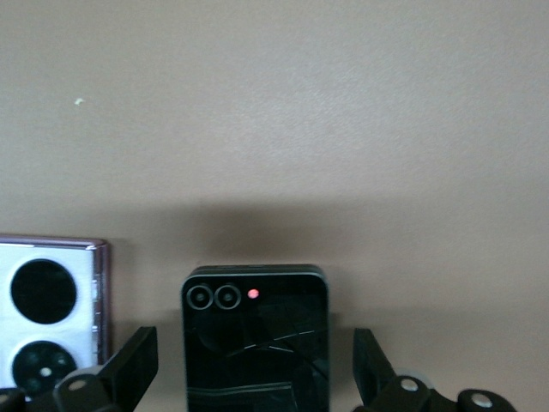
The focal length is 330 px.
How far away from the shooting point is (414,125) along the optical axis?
16.3 cm

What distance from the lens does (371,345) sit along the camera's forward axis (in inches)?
5.18

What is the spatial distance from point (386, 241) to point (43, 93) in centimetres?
18.6

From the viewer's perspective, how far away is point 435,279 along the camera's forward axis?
171mm

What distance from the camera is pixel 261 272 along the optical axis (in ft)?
0.525

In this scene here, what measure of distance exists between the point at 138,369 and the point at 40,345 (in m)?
0.066

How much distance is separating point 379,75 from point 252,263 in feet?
0.367

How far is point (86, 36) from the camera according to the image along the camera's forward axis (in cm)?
15.9

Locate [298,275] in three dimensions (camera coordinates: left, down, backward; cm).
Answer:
(-1.0, 3.1, -15.7)

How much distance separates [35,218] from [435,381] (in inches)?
8.93

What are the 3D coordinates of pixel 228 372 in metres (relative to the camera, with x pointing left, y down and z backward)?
(0.024, 0.080, -0.163)

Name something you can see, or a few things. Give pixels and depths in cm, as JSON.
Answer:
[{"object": "lilac-white flip phone", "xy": [48, 325], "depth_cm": 15.9}, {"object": "small black flip phone", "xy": [257, 330], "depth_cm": 16.1}]

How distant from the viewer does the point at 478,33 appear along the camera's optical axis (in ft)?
0.518

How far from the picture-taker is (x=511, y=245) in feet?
0.552

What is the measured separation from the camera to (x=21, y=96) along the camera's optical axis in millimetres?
162
